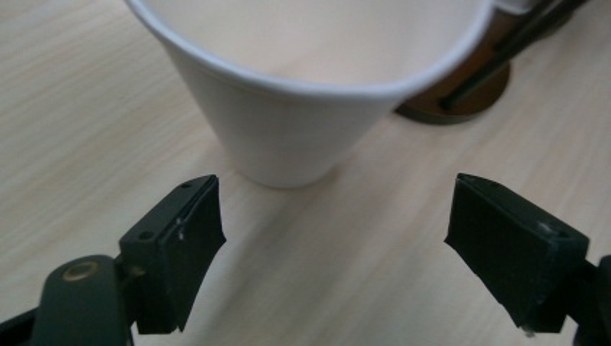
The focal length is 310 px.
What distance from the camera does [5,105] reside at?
15.4 cm

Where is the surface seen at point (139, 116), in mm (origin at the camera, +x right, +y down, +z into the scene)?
(-87, -30, 162)

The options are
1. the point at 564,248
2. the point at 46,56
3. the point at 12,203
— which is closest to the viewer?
the point at 564,248

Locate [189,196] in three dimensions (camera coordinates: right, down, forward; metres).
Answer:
(-0.031, 0.006, 0.084)

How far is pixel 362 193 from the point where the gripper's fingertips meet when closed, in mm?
57

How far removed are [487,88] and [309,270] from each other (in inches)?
5.99

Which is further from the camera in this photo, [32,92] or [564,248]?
[32,92]

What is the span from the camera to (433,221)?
168mm

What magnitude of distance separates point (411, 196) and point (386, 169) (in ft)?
0.07

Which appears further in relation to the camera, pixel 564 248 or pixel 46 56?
pixel 46 56

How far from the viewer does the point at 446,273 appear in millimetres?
159

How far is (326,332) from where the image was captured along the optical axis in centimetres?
14.2

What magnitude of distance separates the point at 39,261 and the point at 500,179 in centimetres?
23.7

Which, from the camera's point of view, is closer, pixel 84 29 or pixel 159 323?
pixel 159 323

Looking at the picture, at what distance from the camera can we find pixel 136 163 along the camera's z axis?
0.15 m

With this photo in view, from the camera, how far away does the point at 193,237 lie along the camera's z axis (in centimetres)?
8.0

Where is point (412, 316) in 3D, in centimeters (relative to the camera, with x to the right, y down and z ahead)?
(5.2, 6.9, 15.0)

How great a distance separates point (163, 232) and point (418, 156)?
0.15 m

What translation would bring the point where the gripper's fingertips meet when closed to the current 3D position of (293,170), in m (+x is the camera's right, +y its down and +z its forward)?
(-0.015, -0.008, 0.015)

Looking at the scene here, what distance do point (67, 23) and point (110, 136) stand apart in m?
0.08

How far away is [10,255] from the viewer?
0.13 metres

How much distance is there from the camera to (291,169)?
12.6 centimetres

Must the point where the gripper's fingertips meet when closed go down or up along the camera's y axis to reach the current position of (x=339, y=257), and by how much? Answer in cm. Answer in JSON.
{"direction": "down", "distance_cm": 3.4}

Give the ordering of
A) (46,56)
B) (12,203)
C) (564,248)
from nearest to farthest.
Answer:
1. (564,248)
2. (12,203)
3. (46,56)

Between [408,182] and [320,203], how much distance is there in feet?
0.17

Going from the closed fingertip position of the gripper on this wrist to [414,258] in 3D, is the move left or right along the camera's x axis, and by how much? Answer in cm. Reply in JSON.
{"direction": "right", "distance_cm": 4.6}

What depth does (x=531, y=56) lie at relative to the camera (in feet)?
0.72
